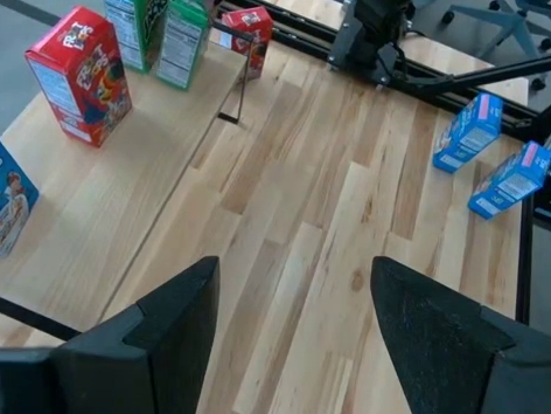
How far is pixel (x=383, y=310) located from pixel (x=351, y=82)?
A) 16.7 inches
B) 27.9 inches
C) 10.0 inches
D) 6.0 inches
B
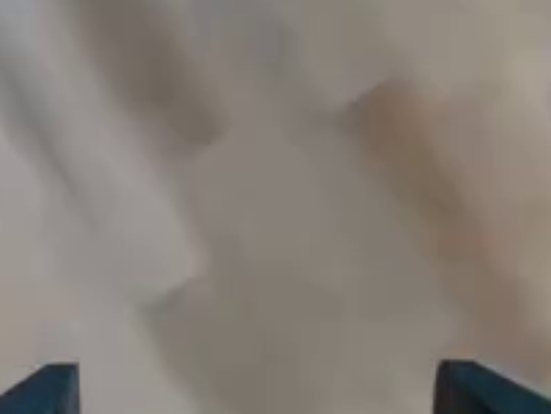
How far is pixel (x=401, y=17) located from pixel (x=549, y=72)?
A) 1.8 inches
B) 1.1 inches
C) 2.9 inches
C
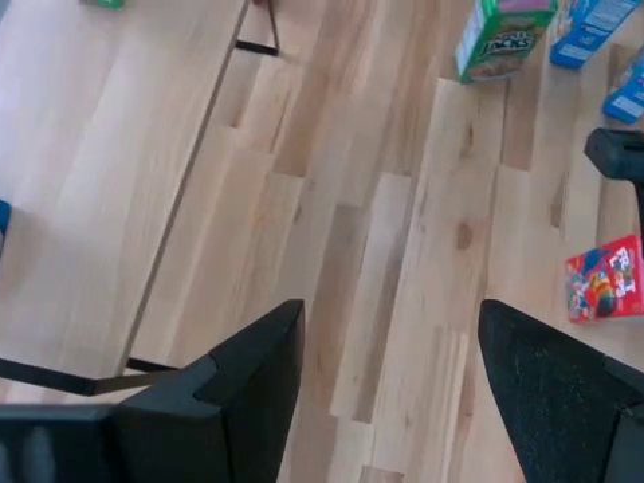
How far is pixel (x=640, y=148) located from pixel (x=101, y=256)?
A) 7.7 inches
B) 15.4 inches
B
